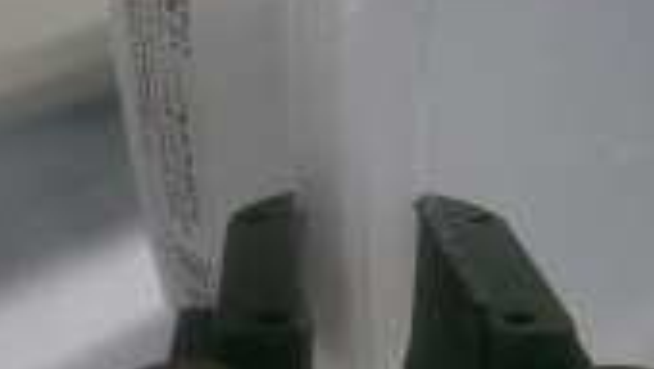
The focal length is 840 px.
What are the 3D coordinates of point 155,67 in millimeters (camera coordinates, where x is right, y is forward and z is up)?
(-29, 145, 20)

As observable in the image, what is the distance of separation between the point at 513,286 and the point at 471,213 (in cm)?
1.9

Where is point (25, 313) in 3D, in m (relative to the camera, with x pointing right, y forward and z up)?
(-0.067, 0.181, -0.029)

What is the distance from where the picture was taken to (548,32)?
131 mm

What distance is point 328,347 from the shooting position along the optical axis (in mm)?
117

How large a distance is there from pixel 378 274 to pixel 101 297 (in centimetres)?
9.9

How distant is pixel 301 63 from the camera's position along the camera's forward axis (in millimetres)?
107

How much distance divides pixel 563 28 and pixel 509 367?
70 millimetres

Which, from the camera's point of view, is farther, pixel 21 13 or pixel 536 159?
pixel 21 13

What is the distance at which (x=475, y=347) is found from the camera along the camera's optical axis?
0.08 m

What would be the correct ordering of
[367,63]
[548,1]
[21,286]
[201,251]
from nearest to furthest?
[367,63]
[548,1]
[201,251]
[21,286]

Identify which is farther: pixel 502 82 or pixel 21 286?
pixel 21 286

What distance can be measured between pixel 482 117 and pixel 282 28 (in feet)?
0.11

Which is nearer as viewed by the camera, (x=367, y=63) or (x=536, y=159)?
(x=367, y=63)

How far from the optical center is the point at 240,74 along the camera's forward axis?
0.13 metres

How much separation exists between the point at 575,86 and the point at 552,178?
16 mm

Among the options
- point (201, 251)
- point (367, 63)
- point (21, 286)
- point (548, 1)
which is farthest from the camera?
point (21, 286)

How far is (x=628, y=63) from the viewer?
5.79 inches

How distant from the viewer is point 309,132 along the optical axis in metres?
0.11

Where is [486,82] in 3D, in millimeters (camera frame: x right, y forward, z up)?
(23, 125, 14)

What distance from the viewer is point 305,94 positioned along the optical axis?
0.11m

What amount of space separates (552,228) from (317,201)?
0.06 meters

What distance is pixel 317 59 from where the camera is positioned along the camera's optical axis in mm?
105
